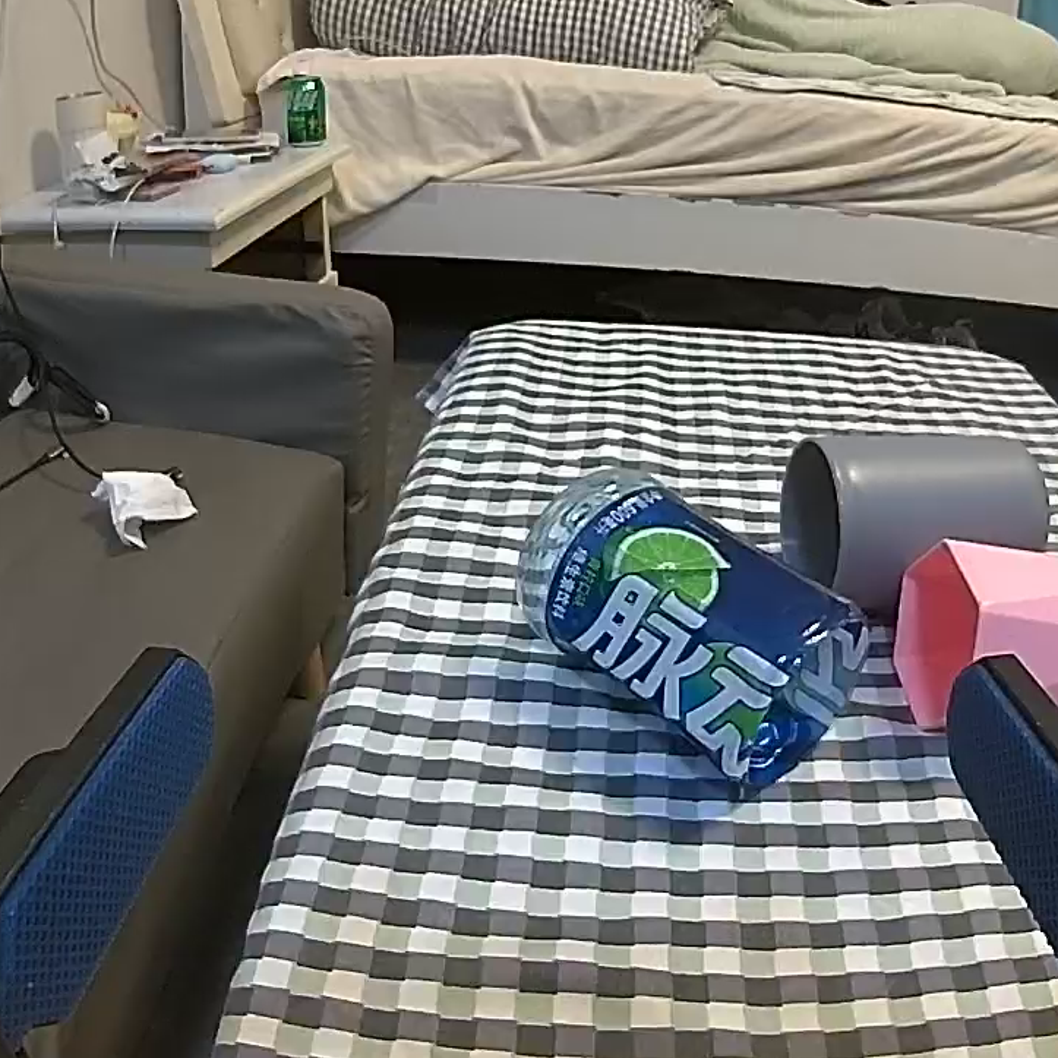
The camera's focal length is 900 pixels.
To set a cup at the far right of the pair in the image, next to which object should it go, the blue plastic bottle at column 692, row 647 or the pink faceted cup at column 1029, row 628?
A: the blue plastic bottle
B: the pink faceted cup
B
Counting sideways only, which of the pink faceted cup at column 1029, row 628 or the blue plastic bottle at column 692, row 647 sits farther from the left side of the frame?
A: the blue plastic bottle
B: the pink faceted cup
B
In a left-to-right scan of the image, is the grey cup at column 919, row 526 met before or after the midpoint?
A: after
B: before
A
